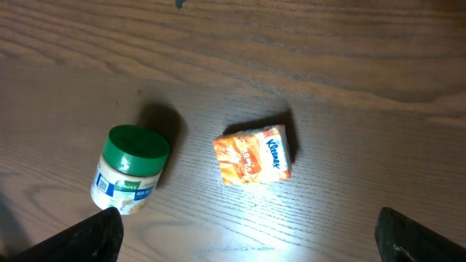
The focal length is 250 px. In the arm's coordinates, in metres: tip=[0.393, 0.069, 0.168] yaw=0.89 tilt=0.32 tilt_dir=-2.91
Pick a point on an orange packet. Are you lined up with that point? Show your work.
Orange packet: at (252, 150)
Going straight down, the gripper lands at: (287, 137)
Gap right in the image: about -0.033 m
Gap up in the image: about -0.014 m
Image right, in the arm's axes = (cos(yaw), sin(yaw)) = (cos(0.89), sin(0.89)) = (0.629, 0.777)
Image up, in the arm's axes = (-sin(yaw), cos(yaw)) = (-0.777, 0.629)
Move = gap right * image right + gap up * image up = -0.033 * (0.629, 0.777) + (-0.014) * (-0.777, 0.629) = (-0.010, -0.034) m
Target = tip + move = (0.393, 0.069) + (-0.010, -0.034) = (0.383, 0.035) m
Distance to move = sqrt((-0.010)^2 + (-0.034)^2) = 0.035 m
Lined up (within 0.02 m)? 0.035 >= 0.02, so no
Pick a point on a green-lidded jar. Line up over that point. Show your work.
Green-lidded jar: at (136, 150)
Going straight down, the gripper lands at: (287, 137)
Gap right in the image: about -0.151 m
Gap up in the image: about -0.018 m
Image right, in the arm's axes = (cos(yaw), sin(yaw)) = (cos(0.89), sin(0.89)) = (0.629, 0.777)
Image up, in the arm's axes = (-sin(yaw), cos(yaw)) = (-0.777, 0.629)
Move = gap right * image right + gap up * image up = -0.151 * (0.629, 0.777) + (-0.018) * (-0.777, 0.629) = (-0.081, -0.129) m
Target = tip + move = (0.393, 0.069) + (-0.081, -0.129) = (0.312, -0.060) m
Distance to move = sqrt((-0.081)^2 + (-0.129)^2) = 0.152 m
Lined up before moving (within 0.02 m)? 0.152 >= 0.02, so no
